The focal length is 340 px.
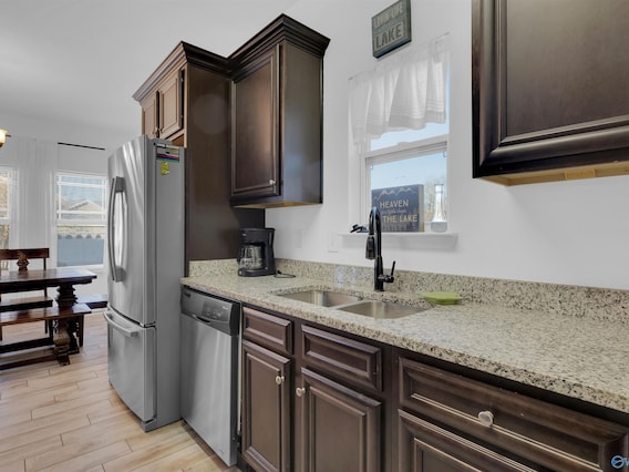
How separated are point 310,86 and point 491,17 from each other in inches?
50.5

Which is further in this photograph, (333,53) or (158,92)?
(158,92)

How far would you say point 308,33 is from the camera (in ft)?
6.93

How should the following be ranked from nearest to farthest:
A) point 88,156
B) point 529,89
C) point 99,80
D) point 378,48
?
point 529,89 < point 378,48 < point 99,80 < point 88,156

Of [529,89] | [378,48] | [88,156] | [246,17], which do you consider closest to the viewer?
[529,89]

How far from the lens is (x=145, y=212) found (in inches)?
79.3

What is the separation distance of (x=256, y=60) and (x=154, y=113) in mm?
1052

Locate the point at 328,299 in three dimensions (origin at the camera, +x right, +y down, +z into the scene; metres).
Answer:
(0.08, 0.36, 1.94)

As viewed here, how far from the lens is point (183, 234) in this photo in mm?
2210

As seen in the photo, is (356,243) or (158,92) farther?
(158,92)

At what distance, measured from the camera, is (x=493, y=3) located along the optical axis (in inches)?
42.3

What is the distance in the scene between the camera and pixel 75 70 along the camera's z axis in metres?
3.26

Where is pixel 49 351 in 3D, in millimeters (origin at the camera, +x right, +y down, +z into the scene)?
(-2612, 1139, 3275)

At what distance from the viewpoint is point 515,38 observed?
1.05 metres

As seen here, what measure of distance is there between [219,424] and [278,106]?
1.81 m

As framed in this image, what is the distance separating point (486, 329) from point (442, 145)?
103 centimetres

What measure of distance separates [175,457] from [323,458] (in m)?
1.04

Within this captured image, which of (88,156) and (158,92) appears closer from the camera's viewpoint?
(158,92)

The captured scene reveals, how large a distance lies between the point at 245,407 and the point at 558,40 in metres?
1.83

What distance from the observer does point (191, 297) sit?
6.73ft

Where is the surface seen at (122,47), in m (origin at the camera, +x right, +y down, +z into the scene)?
(-1.65, -1.62, 2.88)

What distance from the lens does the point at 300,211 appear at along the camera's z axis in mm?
2428

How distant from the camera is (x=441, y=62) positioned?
166cm
